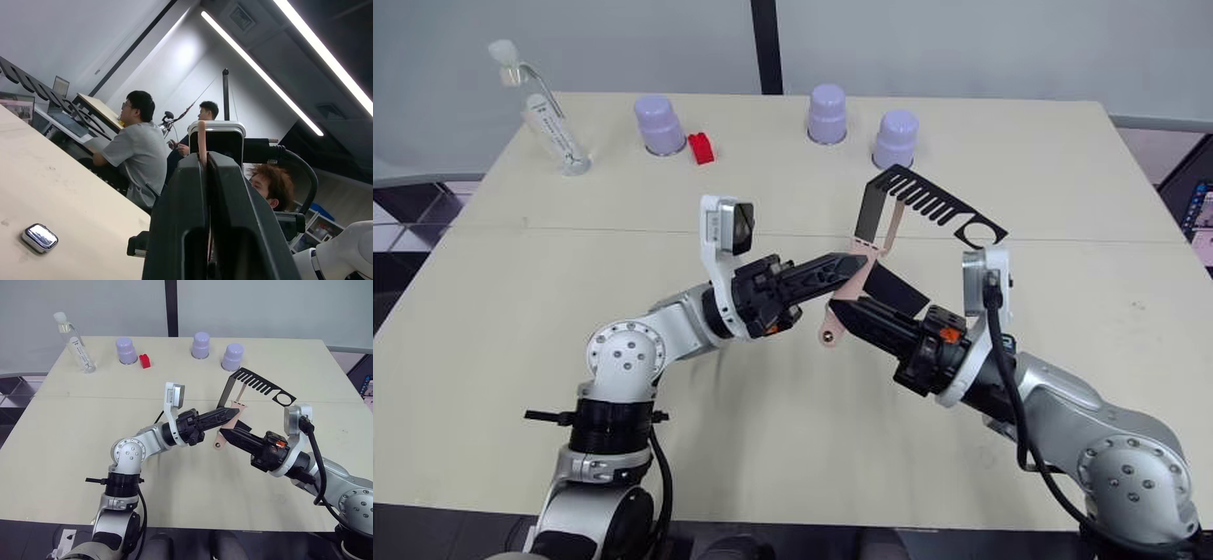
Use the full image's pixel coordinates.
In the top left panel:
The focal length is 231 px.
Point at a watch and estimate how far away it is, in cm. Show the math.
Location: (39, 237)
Endpoints: (27, 227), (52, 248)
Size in pixels = √((52 - 27)² + (248 - 227)²) = 33 px
Real size ≈ 3.8 cm
Depth = focal length · real size / size in pixels = 231 · 3.8 / 33 = 26.6 cm
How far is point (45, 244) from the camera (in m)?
0.27
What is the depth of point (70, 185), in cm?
43.7
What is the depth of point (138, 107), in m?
1.40
